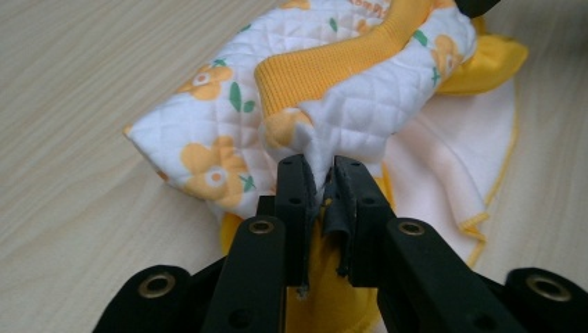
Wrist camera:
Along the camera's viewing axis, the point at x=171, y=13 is 229 millimetres out.
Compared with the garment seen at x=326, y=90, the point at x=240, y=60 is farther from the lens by 25 millimetres.
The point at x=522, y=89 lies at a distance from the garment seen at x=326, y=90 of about 180 millimetres.
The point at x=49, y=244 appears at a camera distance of 140 millimetres.
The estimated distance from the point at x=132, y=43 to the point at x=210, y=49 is 55 millimetres.
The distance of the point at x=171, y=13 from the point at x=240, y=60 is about 147 millimetres.
